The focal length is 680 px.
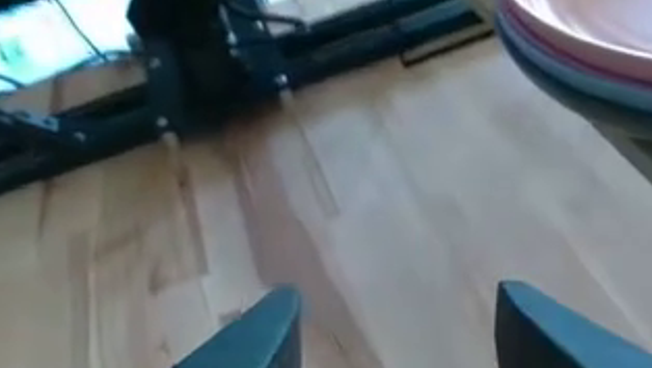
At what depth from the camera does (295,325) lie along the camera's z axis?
93 millimetres

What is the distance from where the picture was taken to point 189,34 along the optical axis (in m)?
0.554

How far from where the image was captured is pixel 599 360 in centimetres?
7.6

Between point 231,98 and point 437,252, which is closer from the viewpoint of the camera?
point 437,252

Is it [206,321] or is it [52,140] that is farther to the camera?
[52,140]

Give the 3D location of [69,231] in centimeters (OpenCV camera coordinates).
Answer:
(-20.5, 3.8, 53.8)

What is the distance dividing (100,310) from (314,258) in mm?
154

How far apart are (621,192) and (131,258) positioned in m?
0.347

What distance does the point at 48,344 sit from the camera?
1.492 ft

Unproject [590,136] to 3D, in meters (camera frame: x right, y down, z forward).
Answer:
(0.191, -0.034, 0.483)

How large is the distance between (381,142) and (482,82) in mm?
106

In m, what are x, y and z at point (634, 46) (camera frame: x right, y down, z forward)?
(0.119, -0.053, 0.258)

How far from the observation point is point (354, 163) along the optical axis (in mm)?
522

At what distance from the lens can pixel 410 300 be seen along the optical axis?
414mm

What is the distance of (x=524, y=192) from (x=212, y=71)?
0.279 m

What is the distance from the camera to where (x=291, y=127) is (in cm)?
57.4

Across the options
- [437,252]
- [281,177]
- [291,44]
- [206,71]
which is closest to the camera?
[437,252]

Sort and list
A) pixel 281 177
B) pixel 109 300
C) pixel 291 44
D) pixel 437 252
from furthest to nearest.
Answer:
pixel 291 44 → pixel 281 177 → pixel 109 300 → pixel 437 252

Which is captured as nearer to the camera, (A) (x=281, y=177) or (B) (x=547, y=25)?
(B) (x=547, y=25)

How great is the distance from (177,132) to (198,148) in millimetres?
27

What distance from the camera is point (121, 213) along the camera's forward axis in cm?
54.1

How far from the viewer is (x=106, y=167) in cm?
59.2

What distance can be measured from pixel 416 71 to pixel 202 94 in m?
0.187
